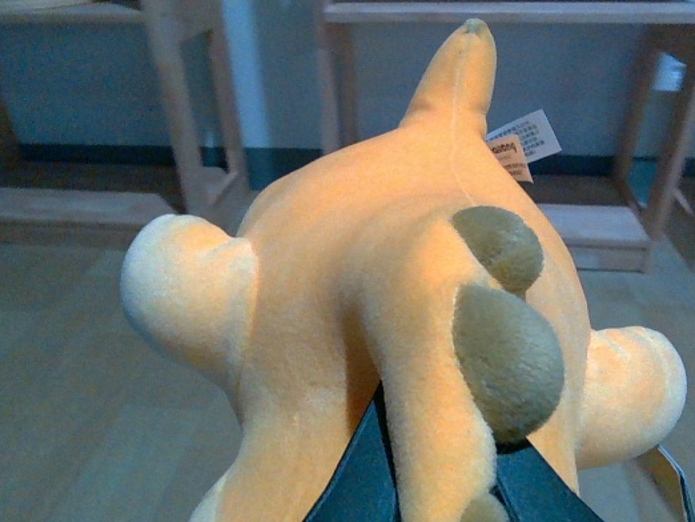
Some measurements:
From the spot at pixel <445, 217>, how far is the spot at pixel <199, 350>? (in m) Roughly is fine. 0.09 m
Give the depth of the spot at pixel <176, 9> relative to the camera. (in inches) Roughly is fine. 39 in
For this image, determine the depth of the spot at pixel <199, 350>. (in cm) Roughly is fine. 15 cm
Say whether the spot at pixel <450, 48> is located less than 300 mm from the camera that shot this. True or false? True
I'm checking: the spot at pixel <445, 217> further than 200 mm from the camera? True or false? False
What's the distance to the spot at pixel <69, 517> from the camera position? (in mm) 692 mm
